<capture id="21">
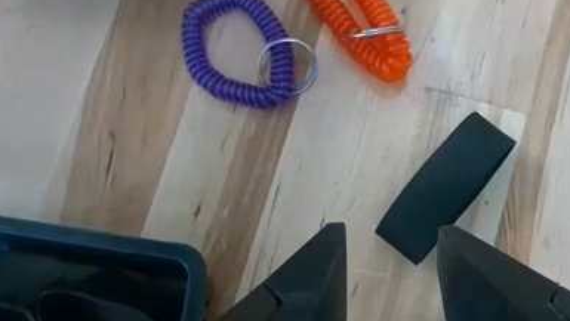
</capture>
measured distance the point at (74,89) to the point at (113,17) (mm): 35
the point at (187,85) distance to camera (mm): 203
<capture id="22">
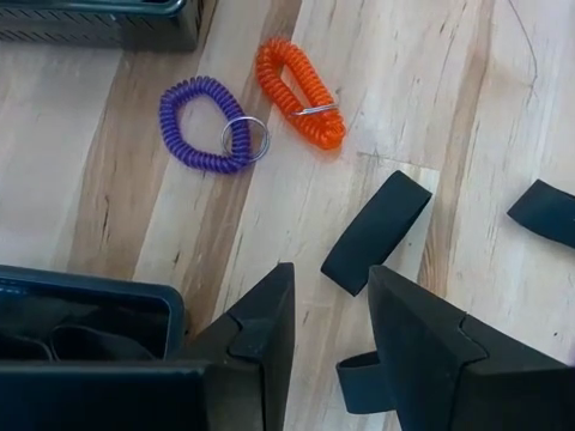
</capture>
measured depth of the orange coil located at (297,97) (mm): 194
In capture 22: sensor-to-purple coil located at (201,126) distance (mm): 198
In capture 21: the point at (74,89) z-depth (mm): 213
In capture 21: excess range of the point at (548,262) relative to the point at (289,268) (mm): 83
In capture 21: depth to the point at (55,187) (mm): 207
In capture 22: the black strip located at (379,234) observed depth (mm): 172
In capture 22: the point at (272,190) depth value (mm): 190
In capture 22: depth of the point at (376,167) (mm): 187
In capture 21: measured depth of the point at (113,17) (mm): 215
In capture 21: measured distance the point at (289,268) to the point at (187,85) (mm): 137
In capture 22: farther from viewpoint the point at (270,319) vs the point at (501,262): point at (501,262)
